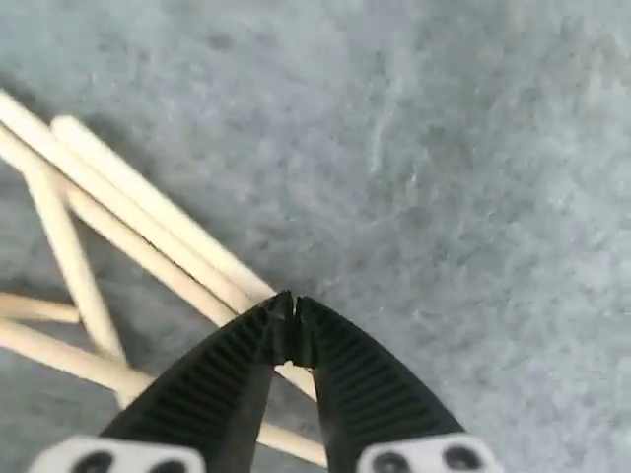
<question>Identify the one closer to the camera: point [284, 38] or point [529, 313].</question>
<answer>point [284, 38]</answer>
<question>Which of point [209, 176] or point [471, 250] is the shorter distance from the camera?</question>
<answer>point [209, 176]</answer>
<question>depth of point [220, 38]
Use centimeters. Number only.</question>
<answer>10.7</answer>
